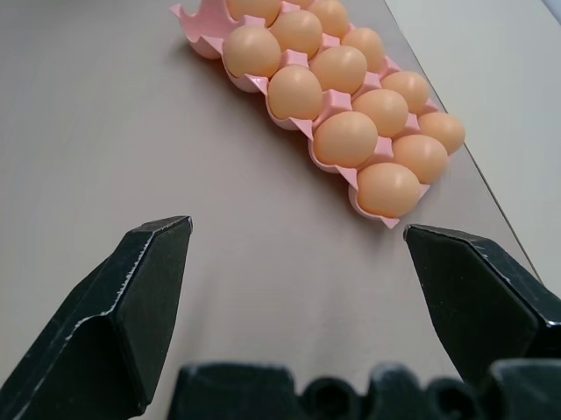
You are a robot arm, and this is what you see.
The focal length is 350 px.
Looking at this photo, what's the depth of the spot at [434, 287] in cm? A rough figure will do. 9
From the camera, how far is the carton @ [378, 217] in cm? A rough figure will do. Write absent for anything that's not in the picture. 23
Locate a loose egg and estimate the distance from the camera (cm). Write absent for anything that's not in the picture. absent
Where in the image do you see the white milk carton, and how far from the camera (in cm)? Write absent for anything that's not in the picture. absent
For the spot at [201, 115] and the spot at [392, 30], which is farther from the camera? spot at [392, 30]
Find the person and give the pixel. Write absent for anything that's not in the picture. absent
